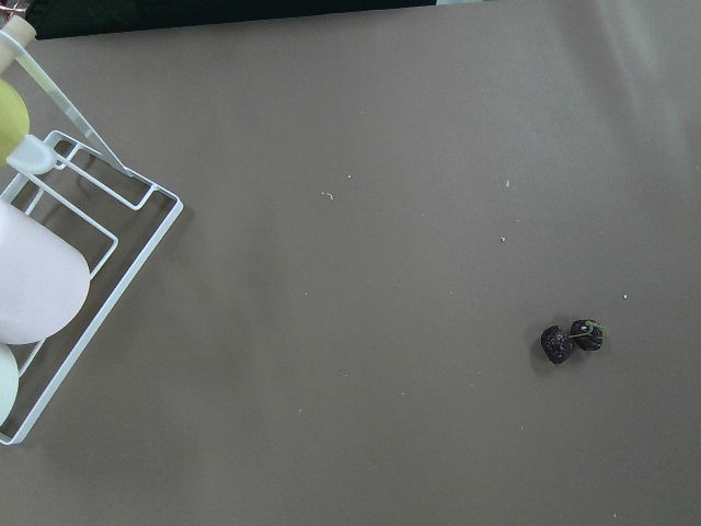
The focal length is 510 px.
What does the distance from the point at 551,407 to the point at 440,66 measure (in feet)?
1.092

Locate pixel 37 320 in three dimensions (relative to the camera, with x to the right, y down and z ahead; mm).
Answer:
(-191, 33, 309)

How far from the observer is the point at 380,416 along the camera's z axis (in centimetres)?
41.0

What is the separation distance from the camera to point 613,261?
1.506ft

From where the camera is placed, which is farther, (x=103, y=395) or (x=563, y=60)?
(x=563, y=60)

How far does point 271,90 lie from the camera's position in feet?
1.586

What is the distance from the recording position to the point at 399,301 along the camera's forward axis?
0.437 metres

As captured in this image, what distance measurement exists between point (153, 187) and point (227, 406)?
0.642 ft

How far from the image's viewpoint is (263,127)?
47.3 centimetres

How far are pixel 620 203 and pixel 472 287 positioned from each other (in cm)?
16.7

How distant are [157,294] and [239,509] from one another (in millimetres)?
183

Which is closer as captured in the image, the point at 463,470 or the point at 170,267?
the point at 463,470

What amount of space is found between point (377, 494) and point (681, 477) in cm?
25.0

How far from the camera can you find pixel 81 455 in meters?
0.389

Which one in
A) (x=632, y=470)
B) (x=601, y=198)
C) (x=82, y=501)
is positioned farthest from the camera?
(x=601, y=198)

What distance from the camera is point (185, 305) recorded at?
16.72 inches

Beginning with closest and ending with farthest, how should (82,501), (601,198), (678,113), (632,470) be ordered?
(82,501), (632,470), (601,198), (678,113)

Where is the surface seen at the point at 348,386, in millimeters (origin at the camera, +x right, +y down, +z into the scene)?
(-2, 98, 415)

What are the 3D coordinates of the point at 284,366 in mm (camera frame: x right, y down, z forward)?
(-55, 82, 416)

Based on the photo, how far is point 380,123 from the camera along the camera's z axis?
0.481 m

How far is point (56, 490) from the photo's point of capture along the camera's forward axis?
0.382 m

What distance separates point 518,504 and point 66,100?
44.3 cm

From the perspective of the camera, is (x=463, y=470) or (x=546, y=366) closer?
(x=463, y=470)
